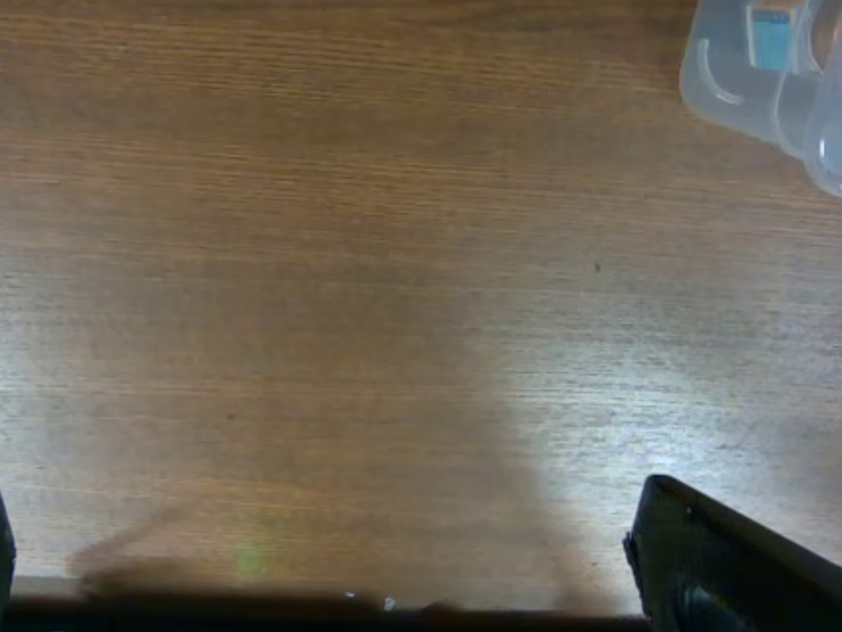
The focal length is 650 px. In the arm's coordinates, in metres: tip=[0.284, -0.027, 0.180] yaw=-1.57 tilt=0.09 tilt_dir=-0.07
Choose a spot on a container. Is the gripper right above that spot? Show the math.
Container: pixel (823, 64)
Spot straight below the gripper: (324, 203)
Gap right in the image: about 0.128 m
Gap up in the image: about 0.061 m
Image right, in the arm's axes = (cos(yaw), sin(yaw)) = (cos(-1.57), sin(-1.57)) = (0.001, -1.000)
Image up, in the arm's axes = (-sin(yaw), cos(yaw)) = (1.000, 0.001)
Move = gap right * image right + gap up * image up = 0.128 * (0.001, -1.000) + 0.061 * (1.000, 0.001) = (0.061, -0.128) m
Target = tip + move = (0.284, -0.027) + (0.061, -0.128) = (0.345, -0.155) m
Length of the move = sqrt(0.061^2 + (-0.128)^2) = 0.142 m
Lined up (within 0.02 m)? 0.142 >= 0.02, so no
